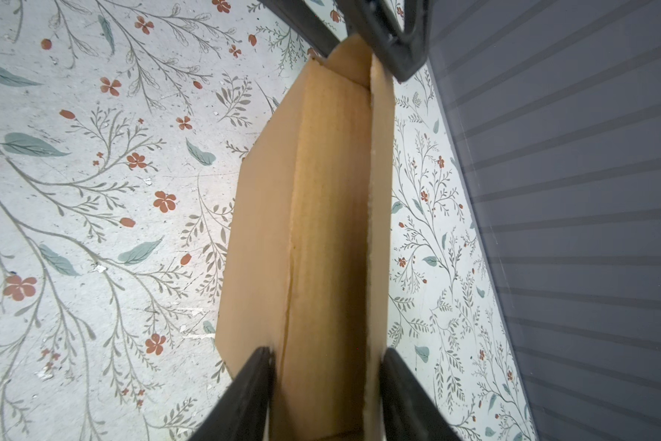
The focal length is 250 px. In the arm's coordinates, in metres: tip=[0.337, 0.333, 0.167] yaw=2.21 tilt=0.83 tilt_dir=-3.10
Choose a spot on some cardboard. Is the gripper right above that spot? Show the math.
Cardboard: pixel (305, 289)
Where the gripper would land: (322, 361)
Gap right in the picture ≈ -0.007 m
Gap up in the picture ≈ 0.025 m
Picture right, in the arm's axes = (cos(yaw), sin(yaw)) = (cos(2.21), sin(2.21)) = (-0.597, 0.803)
Picture up, in the arm's axes = (-sin(yaw), cos(yaw)) = (-0.803, -0.597)
Move = gap right · picture right + gap up · picture up = -0.007 · (-0.597, 0.803) + 0.025 · (-0.803, -0.597) = (-0.016, -0.021) m
Target = tip + move = (0.337, 0.333) + (-0.016, -0.021) = (0.321, 0.312) m
Distance to move = √((-0.016)² + (-0.021)²) = 0.026 m
Lined up (within 0.02 m)? 0.026 ≥ 0.02, so no
